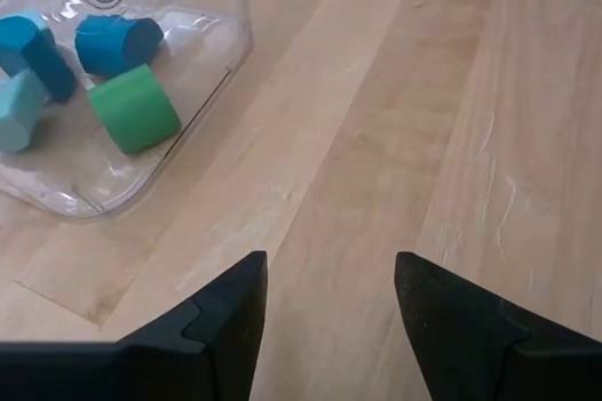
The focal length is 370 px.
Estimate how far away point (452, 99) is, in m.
0.171
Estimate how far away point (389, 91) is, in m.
0.177
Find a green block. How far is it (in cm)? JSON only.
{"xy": [128, 101], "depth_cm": 16.0}
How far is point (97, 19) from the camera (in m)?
0.193
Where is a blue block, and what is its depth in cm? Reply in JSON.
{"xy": [116, 40], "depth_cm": 18.5}
